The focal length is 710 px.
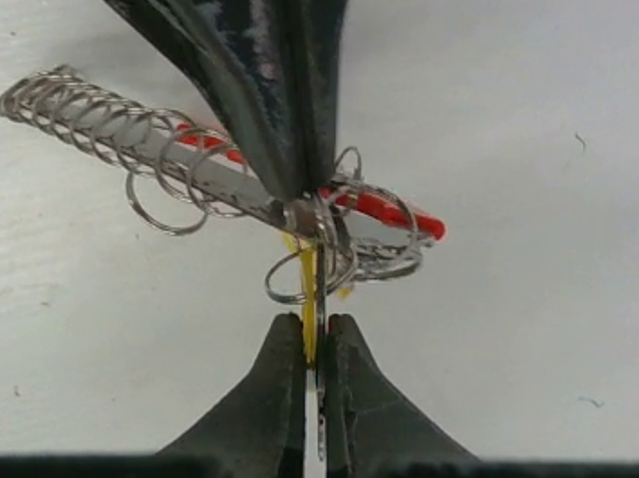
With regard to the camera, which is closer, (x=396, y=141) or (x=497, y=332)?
(x=396, y=141)

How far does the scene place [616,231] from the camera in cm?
33.5

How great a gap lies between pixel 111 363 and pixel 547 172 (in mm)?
208

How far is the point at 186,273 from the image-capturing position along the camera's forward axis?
0.952 ft

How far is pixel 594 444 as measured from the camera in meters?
0.366

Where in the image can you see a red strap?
(387, 204)

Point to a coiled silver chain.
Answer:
[94, 123]

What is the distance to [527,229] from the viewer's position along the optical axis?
0.323 meters

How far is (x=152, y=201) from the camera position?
0.917 ft

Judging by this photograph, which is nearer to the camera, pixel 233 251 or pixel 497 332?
pixel 233 251

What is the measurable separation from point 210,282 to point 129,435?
7.6 cm

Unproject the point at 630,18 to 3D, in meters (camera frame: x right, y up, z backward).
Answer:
(0.138, 0.097, -0.309)

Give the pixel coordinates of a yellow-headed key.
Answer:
[309,285]

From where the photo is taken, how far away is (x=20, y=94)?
251mm

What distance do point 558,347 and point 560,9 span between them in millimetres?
158

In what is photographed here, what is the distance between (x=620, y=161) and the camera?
12.84 inches

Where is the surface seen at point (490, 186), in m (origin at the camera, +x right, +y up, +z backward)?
(0.076, 0.023, -0.313)

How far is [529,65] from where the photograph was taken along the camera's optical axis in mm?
303

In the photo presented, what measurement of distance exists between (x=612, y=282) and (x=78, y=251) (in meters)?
0.247

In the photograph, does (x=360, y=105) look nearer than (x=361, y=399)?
No
